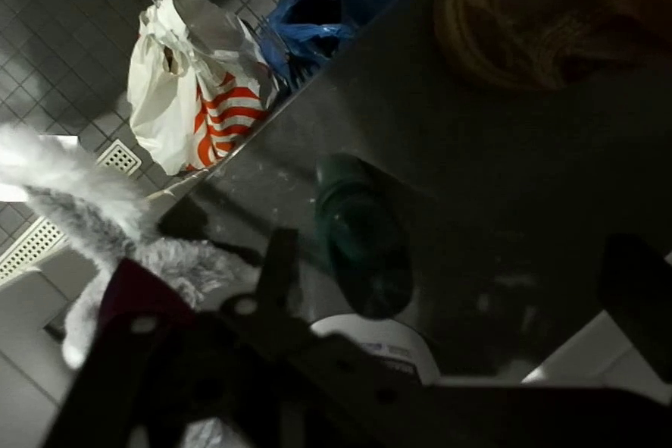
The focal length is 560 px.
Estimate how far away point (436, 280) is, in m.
0.309
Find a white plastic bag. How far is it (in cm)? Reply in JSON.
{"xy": [202, 87], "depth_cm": 96.5}
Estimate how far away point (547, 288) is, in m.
0.311
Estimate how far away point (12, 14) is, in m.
1.102
